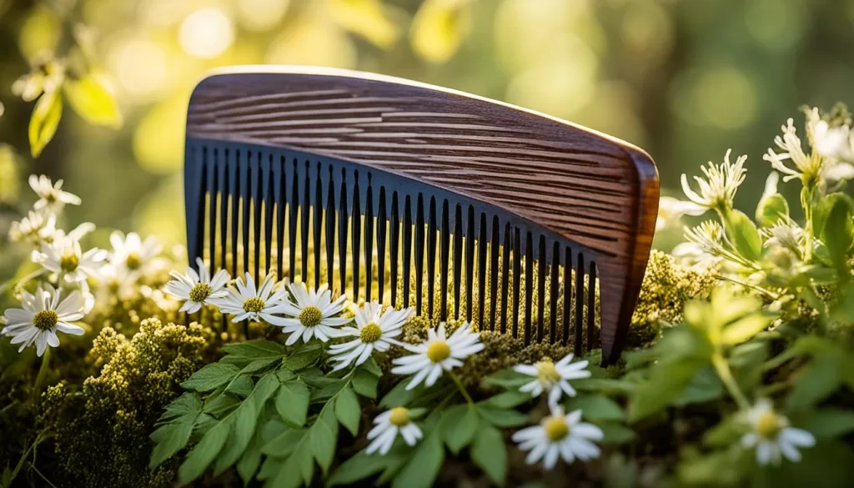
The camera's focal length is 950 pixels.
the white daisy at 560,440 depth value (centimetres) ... 23.4
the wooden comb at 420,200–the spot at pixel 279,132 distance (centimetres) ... 6.2
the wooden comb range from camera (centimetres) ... 29.7
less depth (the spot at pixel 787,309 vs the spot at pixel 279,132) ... spot at pixel 787,309
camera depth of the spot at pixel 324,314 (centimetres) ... 28.8
